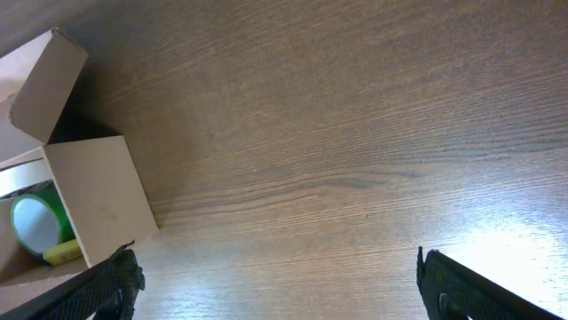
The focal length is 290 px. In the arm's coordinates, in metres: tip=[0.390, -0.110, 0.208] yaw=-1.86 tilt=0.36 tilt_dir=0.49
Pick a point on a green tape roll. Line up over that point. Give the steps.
Green tape roll: pixel (40, 221)
Where the gripper would land: (335, 157)
Gap right in the image ≈ -0.369 m
Gap up in the image ≈ -0.096 m
Image right, in the arm's axes = (cos(yaw), sin(yaw)) = (cos(-1.86), sin(-1.86)) = (-0.285, -0.958)
Image up, in the arm's axes = (-sin(yaw), cos(yaw)) = (0.958, -0.285)
Move = gap right × image right + gap up × image up = -0.369 × (-0.285, -0.958) + (-0.096) × (0.958, -0.285) = (0.013, 0.381) m
Target = tip + move = (0.390, -0.110) + (0.013, 0.381) = (0.403, 0.271) m
Length of the move = √(0.013² + 0.381²) = 0.381 m
Lined up before moving (within 0.02 m)? 0.381 ≥ 0.02, so no
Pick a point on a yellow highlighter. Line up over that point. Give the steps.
Yellow highlighter: pixel (64, 252)
Where the gripper would land: (335, 157)
Gap right in the image ≈ -0.324 m
Gap up in the image ≈ -0.129 m
Image right, in the arm's axes = (cos(yaw), sin(yaw)) = (cos(-1.86), sin(-1.86)) = (-0.285, -0.958)
Image up, in the arm's axes = (-sin(yaw), cos(yaw)) = (0.958, -0.285)
Move = gap right × image right + gap up × image up = -0.324 × (-0.285, -0.958) + (-0.129) × (0.958, -0.285) = (-0.031, 0.347) m
Target = tip + move = (0.390, -0.110) + (-0.031, 0.347) = (0.359, 0.237) m
Length of the move = √((-0.031)² + 0.347²) = 0.348 m
Lined up before moving (within 0.02 m)? 0.348 ≥ 0.02, so no
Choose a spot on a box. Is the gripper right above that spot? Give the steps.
Box: pixel (87, 165)
Where the gripper would land: (335, 157)
Gap right in the image ≈ -0.261 m
Gap up in the image ≈ -0.013 m
Image right, in the arm's axes = (cos(yaw), sin(yaw)) = (cos(-1.86), sin(-1.86)) = (-0.285, -0.958)
Image up, in the arm's axes = (-sin(yaw), cos(yaw)) = (0.958, -0.285)
Move = gap right × image right + gap up × image up = -0.261 × (-0.285, -0.958) + (-0.013) × (0.958, -0.285) = (0.062, 0.254) m
Target = tip + move = (0.390, -0.110) + (0.062, 0.254) = (0.452, 0.144) m
Length of the move = √(0.062² + 0.254²) = 0.261 m
Lined up (within 0.02 m)? 0.261 ≥ 0.02, so no
